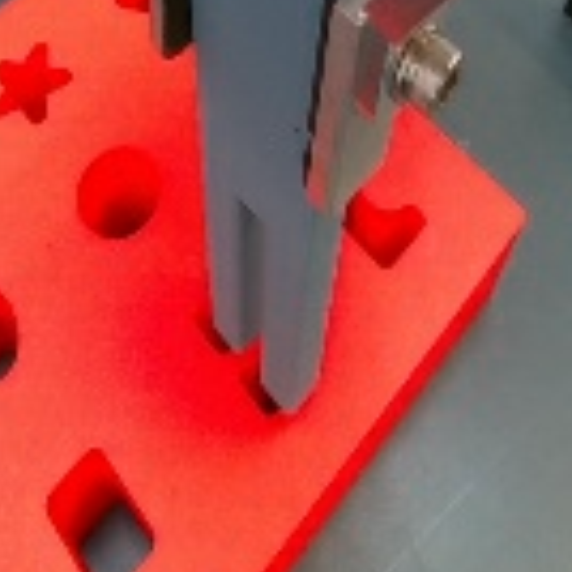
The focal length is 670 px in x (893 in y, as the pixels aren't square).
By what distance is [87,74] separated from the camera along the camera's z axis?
29.4 centimetres

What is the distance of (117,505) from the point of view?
10.70 inches

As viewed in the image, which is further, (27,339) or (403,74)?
(27,339)

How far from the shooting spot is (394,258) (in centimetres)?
29.1

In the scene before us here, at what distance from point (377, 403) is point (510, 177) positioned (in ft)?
0.477

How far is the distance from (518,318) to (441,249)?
0.221ft

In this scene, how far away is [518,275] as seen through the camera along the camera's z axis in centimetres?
32.2

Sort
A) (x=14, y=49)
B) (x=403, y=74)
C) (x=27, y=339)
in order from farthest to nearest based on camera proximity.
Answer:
(x=14, y=49)
(x=27, y=339)
(x=403, y=74)

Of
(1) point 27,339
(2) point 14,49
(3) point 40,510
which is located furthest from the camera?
(2) point 14,49

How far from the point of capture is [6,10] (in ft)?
1.009

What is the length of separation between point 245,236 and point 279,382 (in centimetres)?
4.2

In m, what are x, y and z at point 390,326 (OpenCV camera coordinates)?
(0.038, 0.011, 0.254)

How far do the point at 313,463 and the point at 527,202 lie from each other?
0.167m

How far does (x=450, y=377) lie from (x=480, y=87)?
5.08 inches

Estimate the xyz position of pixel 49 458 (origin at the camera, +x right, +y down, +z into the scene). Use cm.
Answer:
(-8.3, 4.6, 23.0)

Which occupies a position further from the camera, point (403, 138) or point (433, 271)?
point (403, 138)

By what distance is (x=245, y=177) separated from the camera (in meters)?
0.172

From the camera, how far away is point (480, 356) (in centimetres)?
30.6

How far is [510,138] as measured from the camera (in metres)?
0.350

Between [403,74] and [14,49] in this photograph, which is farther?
[14,49]

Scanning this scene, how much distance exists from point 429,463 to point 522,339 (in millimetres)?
63

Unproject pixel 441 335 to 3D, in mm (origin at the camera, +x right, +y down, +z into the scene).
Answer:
(57, 13, 257)

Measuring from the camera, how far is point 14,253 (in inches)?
10.20
